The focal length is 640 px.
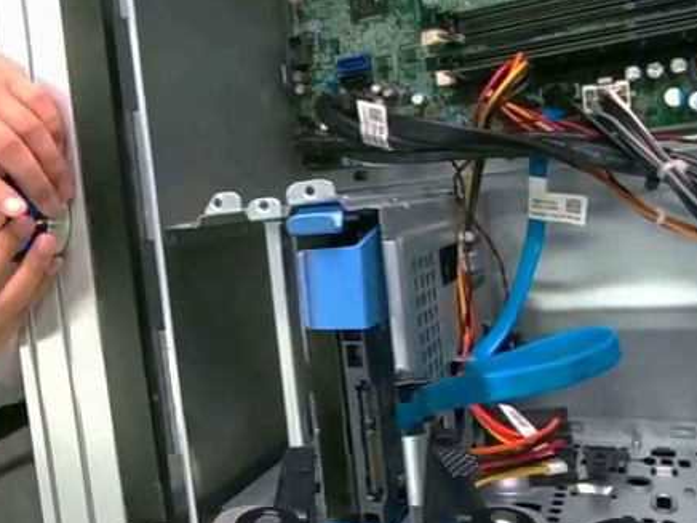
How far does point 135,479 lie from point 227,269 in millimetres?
93

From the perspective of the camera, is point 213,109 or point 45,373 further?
point 45,373

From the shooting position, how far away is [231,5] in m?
0.288

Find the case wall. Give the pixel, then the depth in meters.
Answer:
[163,80], 0.227 meters

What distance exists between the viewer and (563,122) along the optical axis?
249 millimetres

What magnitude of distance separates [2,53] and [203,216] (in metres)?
0.366

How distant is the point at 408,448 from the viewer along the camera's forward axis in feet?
0.680

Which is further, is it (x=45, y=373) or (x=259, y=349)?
(x=45, y=373)

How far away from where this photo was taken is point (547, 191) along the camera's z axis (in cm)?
26.7

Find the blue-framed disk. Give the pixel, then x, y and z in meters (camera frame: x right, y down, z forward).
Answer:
(346,322), at (-0.001, 0.019, 0.202)

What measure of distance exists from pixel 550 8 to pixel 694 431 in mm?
211

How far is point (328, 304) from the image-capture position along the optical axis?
0.204 m

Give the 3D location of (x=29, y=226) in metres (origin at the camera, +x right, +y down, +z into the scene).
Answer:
(-0.223, -0.025, 0.436)

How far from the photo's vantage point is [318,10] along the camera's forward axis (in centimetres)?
34.1

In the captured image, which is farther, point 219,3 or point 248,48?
point 248,48

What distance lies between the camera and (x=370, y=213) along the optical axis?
0.215 m

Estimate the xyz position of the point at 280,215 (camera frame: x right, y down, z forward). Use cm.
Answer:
(-2.2, -1.5, 20.5)

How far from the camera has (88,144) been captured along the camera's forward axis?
216mm

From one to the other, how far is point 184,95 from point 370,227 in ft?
0.307

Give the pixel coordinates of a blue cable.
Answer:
(529, 370)
